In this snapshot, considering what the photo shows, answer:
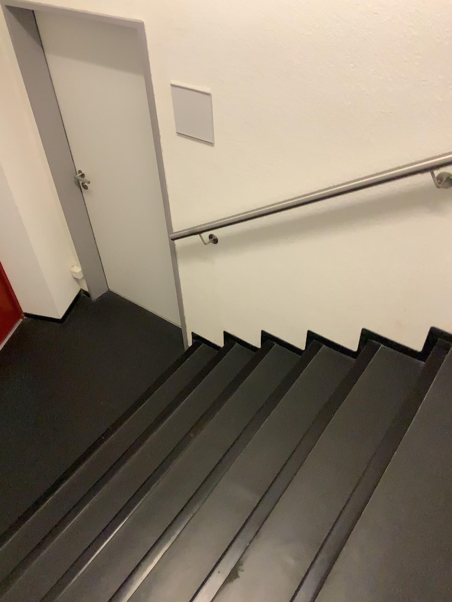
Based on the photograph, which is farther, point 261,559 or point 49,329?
point 49,329

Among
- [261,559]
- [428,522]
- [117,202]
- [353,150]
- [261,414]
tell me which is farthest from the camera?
[117,202]

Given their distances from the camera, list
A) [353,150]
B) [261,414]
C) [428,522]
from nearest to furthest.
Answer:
[428,522] < [353,150] < [261,414]

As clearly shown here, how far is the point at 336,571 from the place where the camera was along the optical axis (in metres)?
1.42

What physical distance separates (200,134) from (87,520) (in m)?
1.75

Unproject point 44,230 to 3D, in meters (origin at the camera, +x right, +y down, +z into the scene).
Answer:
(-1.17, -0.42, 3.23)

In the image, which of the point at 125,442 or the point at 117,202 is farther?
the point at 117,202

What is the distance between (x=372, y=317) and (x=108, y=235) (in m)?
1.96

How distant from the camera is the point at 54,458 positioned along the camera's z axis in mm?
2797

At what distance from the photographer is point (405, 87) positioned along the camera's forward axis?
1548mm

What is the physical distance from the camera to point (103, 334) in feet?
11.6

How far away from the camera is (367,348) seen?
2.29 metres

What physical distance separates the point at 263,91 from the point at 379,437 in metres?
1.34

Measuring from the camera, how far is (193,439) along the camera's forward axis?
2352mm

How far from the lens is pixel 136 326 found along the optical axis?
3.57m

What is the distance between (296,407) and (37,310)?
2.18 m

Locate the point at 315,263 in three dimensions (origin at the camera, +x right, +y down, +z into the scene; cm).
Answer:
(40, -14, 223)

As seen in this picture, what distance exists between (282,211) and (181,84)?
0.68 metres

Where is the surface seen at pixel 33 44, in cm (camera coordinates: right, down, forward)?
(-103, -134, 268)

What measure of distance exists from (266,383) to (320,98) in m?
1.37

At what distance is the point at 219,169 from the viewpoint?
2248 mm

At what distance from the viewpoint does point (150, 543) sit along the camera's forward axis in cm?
189

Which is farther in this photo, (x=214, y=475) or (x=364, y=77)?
(x=214, y=475)
